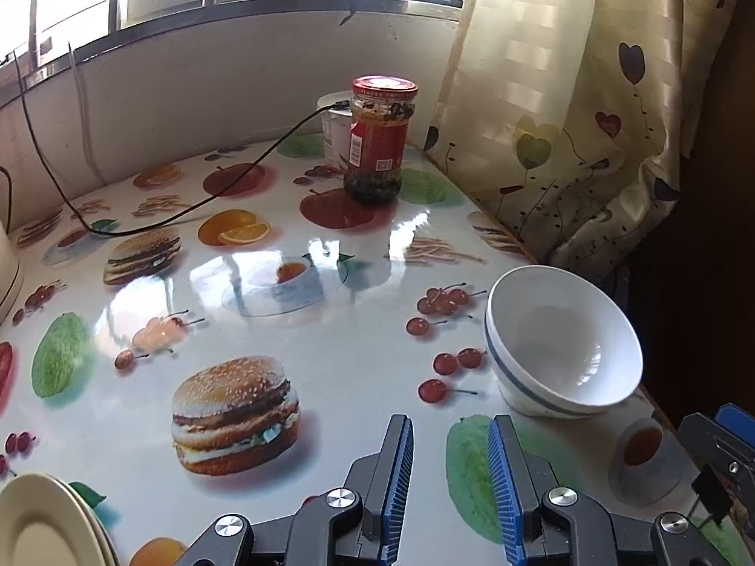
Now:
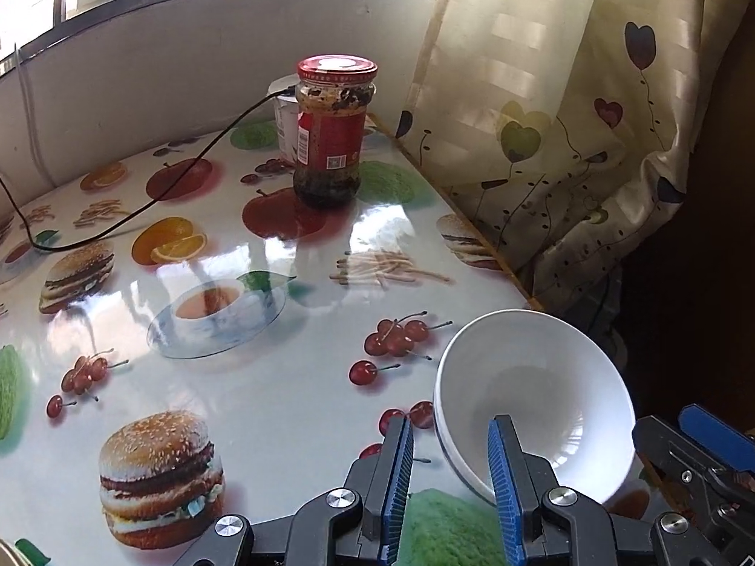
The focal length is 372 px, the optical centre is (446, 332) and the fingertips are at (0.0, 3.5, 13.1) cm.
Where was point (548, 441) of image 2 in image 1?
[568, 375]
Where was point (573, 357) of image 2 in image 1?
[589, 306]
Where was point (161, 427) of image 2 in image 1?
[238, 370]
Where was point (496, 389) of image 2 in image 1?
[526, 330]
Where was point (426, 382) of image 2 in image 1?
[470, 333]
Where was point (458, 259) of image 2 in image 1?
[488, 245]
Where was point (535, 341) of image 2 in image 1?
[557, 291]
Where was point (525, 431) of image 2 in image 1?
[549, 368]
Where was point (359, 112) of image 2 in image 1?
[404, 124]
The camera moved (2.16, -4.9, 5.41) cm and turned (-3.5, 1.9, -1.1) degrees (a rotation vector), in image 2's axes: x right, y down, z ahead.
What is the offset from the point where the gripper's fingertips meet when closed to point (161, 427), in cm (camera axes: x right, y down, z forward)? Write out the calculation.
Same point in image 1: (238, 370)
Lens distortion: too large to triangulate
Depth ~ 17.6 cm
Right of the camera ~ -17.8 cm
Down from the camera ~ 6.0 cm
Offset = (right, down, depth) - fingertips = (-17.8, 6.0, 17.6) - (0.0, 3.5, 13.1) = (-17.8, 2.5, 4.5) cm
Would closing now pinch that exact spot? no
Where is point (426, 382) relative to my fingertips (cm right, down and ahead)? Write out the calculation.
Same point in image 1: (470, 333)
Lens distortion: small
Without the rotation = (470, 333) rotated by (3.5, -1.9, 1.1) degrees = (458, 311)
Parallax in y = 311 - 382 = -71 px
Pixels from centre = 311 - 332 = -21 px
Depth = (focal length * move down - pixels from centre * move ahead) / parallax = (372 * (-4.9) - (-21) * 5.41) / (-71) = (-1822.8 - (-113.61)) / (-71) = -1709.19 / (-71) = 24.1 cm
Right of the camera = (x - centre x) * depth / focal length = (426 - 446) * 24.1 / 372 = -1.3 cm
Down from the camera = (y - centre y) * depth / focal length = (382 - 332) * 24.1 / 372 = 3.2 cm
Offset = (right, down, depth) - fingertips = (-1.3, 3.2, 24.1) - (0.0, 3.5, 13.1) = (-1.3, -0.3, 11.0) cm
Would closing now pinch that exact spot? no
